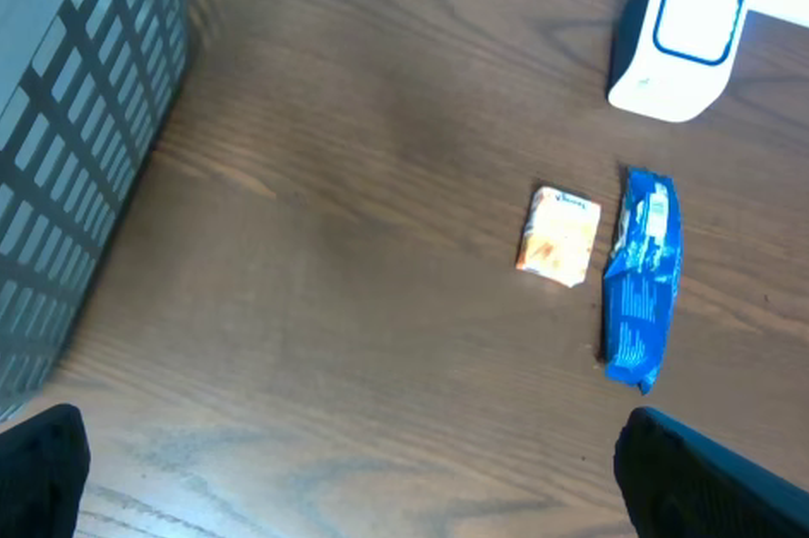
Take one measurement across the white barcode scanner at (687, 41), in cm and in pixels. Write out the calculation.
Physical size ~ 10.3 cm
Endpoints: (619, 23), (733, 54)
Apparent size = sqrt((733 - 619)**2 + (54 - 23)**2) = 118 px
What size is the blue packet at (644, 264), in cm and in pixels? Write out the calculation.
Physical size ~ 18.4 cm
Endpoints: (619, 380), (664, 176)
Apparent size = sqrt((664 - 619)**2 + (380 - 176)**2) = 209 px
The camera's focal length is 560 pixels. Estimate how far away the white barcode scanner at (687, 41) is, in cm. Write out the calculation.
Distance = focal length * physical size / apparent size = 560 * 10.3 / 118 = 48.9 cm
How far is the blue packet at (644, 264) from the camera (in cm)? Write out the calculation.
Distance = focal length * physical size / apparent size = 560 * 18.4 / 209 = 49.3 cm
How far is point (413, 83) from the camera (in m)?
0.524
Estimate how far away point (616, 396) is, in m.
0.465
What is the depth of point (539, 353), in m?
0.468
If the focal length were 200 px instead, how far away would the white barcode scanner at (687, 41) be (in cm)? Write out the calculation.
Distance = focal length * physical size / apparent size = 200 * 10.3 / 118 = 17.5 cm
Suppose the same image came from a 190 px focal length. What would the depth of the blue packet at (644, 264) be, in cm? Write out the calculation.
Distance = focal length * physical size / apparent size = 190 * 18.4 / 209 = 16.7 cm
